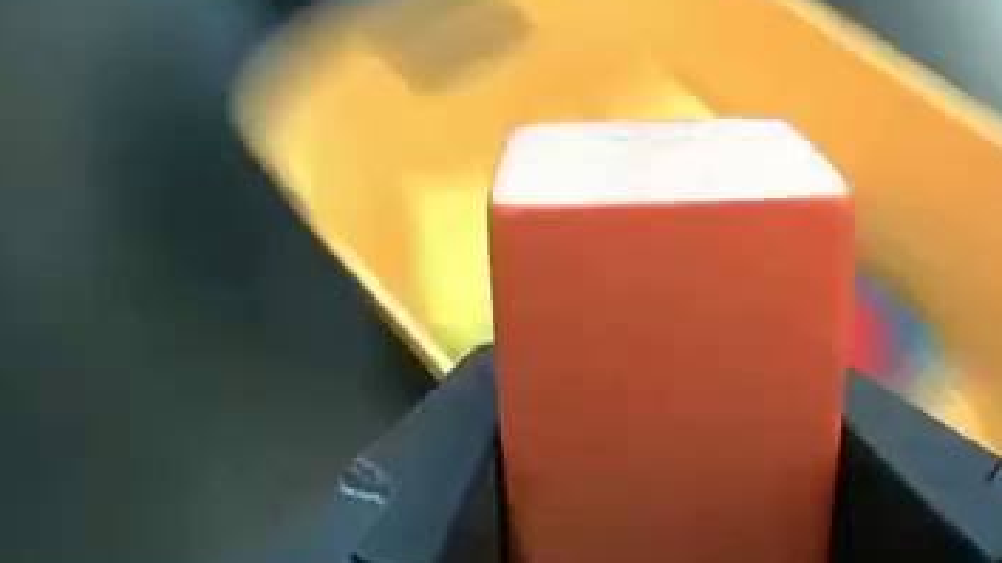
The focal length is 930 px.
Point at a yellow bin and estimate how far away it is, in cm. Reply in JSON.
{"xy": [587, 12], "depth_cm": 30.0}
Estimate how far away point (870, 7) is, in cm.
38.2
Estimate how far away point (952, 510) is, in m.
0.069
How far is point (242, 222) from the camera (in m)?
0.317
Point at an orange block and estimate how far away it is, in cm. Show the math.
Location: (669, 224)
Opposite edges: (502, 435), (839, 435)
Size in the image = 839 - 502 = 337 px
Physical size ≈ 2.9 cm
Distance = focal length × physical size / size in the image = 930 × 2.9 / 337 = 8.0 cm
